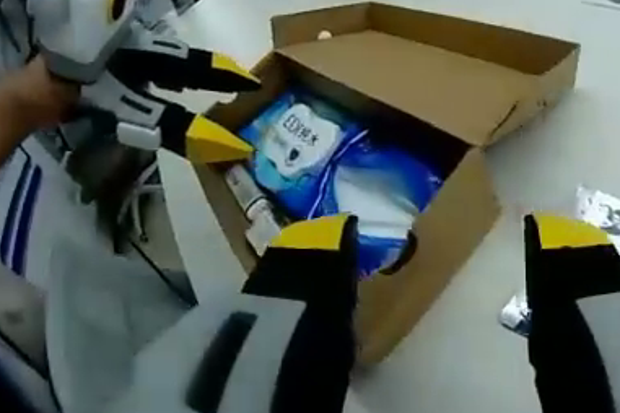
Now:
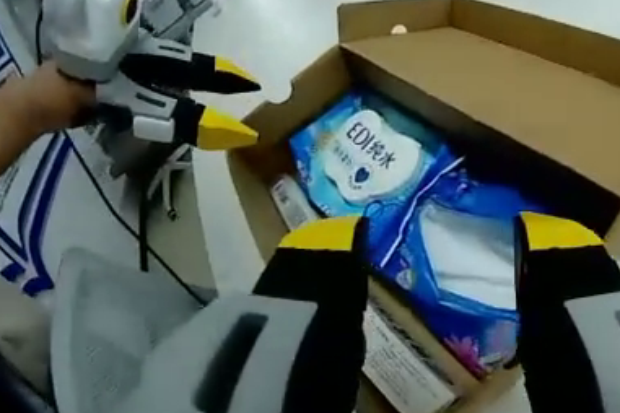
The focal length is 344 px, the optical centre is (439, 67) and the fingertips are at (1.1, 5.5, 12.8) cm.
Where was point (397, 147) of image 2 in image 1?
[320, 129]
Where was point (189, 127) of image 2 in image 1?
[176, 138]
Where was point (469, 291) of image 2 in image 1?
[371, 232]
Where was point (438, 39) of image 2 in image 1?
[359, 41]
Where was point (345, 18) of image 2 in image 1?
[278, 28]
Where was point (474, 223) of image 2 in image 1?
[374, 179]
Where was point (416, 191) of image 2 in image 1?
[330, 159]
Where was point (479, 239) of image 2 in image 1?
[381, 193]
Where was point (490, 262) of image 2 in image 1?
[389, 210]
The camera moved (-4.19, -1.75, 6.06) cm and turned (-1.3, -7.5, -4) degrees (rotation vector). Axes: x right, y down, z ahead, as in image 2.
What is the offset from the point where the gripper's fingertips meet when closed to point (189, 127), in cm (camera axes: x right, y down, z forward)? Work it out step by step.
In image 1: (176, 138)
Lens distortion: too large to triangulate
Depth by eye ~ 18.7 cm
Right of the camera ~ -17.1 cm
Down from the camera ~ 4.1 cm
From the fingertips = (right, down, depth) - fingertips = (-17.1, 4.1, 18.7) - (1.1, 5.5, 12.8) = (-18.2, -1.4, 5.9) cm
Between the fingers? no
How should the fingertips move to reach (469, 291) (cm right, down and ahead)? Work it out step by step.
In image 1: (371, 232)
Lens distortion: too large to triangulate
Depth by eye ~ 16.2 cm
Right of the camera ~ 1.7 cm
Down from the camera ~ 12.6 cm
From the fingertips = (right, down, depth) - fingertips = (1.7, 12.6, 16.2) - (1.1, 5.5, 12.8) = (0.6, 7.1, 3.4) cm
Between the fingers? no
